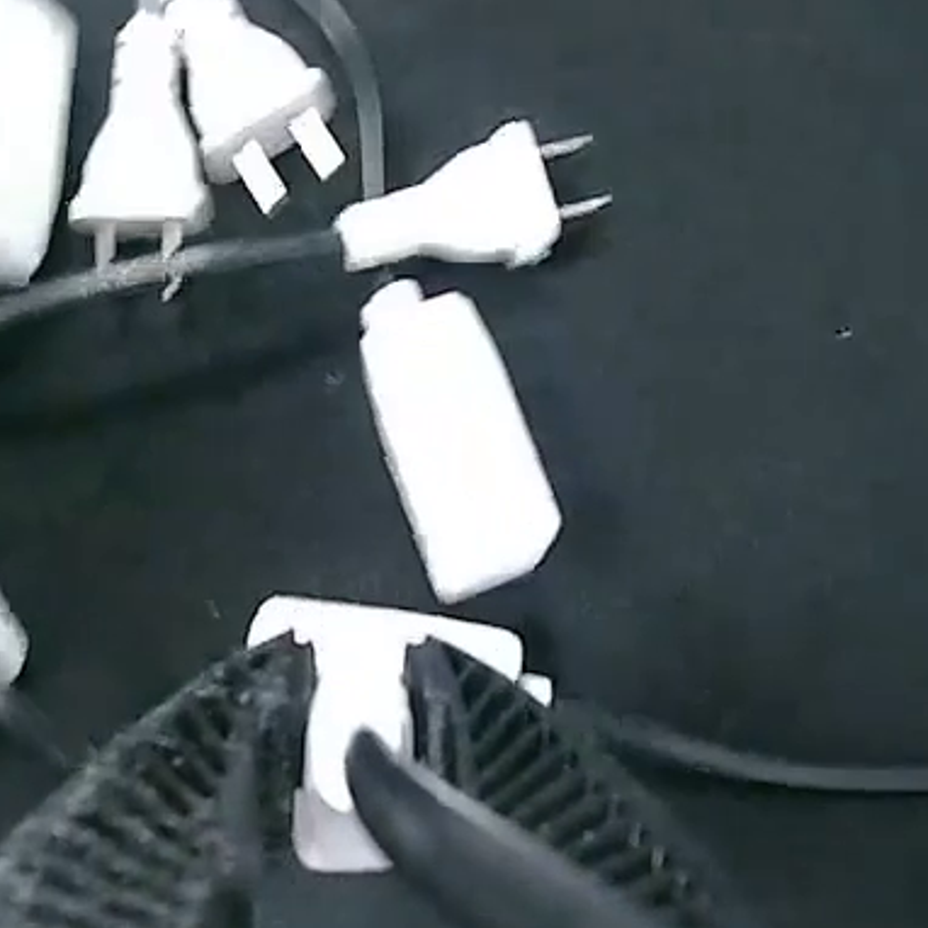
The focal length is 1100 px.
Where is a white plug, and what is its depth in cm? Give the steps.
Pixel: (256, 103)
Edge pixels: (191, 98), (306, 67)
Apparent span = √((306 - 191)² + (98 - 67)²) = 119 px
Physical span ≈ 2.3 cm
Depth = focal length × physical span / apparent span = 1100 × 2.3 / 119 = 21.3 cm
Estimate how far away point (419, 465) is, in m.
0.19
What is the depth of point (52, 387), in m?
0.21
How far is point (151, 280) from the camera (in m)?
0.21
